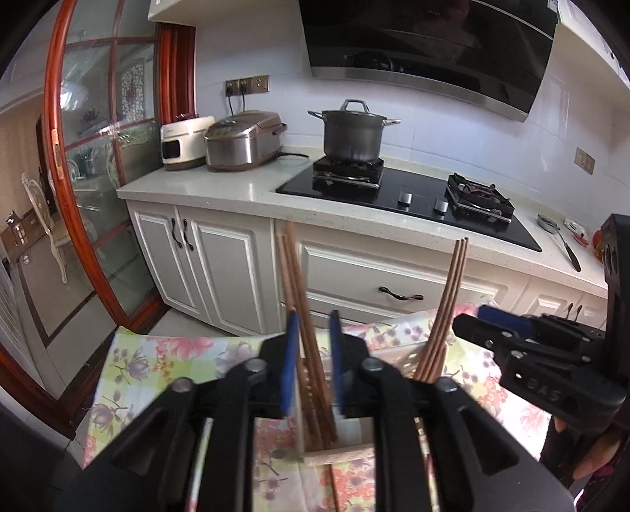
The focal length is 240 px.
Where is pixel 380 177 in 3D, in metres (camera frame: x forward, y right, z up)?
(0.714, 0.208, 0.256)

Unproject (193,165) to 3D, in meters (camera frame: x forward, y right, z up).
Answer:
(0.891, -0.513, 0.401)

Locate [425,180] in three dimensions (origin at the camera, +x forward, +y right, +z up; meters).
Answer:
(0.815, 0.419, 0.297)

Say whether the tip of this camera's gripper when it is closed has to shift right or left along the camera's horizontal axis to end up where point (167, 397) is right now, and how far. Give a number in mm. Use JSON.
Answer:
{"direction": "left", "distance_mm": 47}

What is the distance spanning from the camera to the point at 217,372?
0.31 m

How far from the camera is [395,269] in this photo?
1.983 ft

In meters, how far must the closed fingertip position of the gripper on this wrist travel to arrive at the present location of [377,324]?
0.31

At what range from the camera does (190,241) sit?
79.5 centimetres

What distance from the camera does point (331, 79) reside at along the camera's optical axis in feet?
2.73

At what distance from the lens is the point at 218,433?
50 millimetres

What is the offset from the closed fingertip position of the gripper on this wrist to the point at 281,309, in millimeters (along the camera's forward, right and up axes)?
(713, -115, -142)

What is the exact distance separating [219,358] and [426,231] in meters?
0.48

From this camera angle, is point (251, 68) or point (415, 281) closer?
point (415, 281)

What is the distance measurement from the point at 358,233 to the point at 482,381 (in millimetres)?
406

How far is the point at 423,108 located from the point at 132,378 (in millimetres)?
1216

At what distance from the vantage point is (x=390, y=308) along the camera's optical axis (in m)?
0.68

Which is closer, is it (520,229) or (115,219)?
(520,229)

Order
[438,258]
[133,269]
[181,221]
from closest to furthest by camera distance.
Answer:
[438,258] → [181,221] → [133,269]

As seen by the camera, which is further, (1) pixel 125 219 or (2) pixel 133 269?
(2) pixel 133 269

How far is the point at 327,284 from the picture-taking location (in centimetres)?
70.1

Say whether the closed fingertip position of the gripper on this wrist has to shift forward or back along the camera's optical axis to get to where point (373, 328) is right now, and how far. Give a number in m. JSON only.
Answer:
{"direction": "forward", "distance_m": 0.267}

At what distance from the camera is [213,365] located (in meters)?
0.32

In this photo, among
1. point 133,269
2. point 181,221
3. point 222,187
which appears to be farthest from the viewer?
point 133,269

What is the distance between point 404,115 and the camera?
0.83 meters

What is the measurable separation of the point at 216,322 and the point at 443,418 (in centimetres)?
116.2

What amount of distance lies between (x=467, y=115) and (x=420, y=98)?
0.22m

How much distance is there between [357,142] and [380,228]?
11.92 inches
